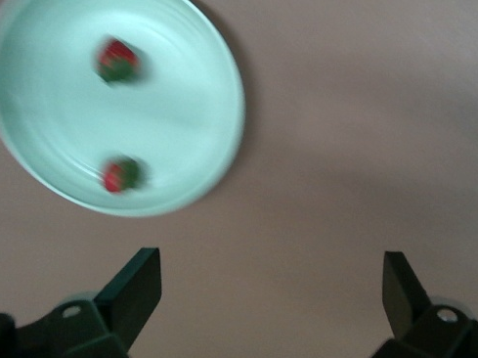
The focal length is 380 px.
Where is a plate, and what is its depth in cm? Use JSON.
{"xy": [208, 71], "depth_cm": 30.6}
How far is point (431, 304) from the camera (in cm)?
11.5
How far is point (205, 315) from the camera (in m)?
0.39
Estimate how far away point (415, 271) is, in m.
0.38
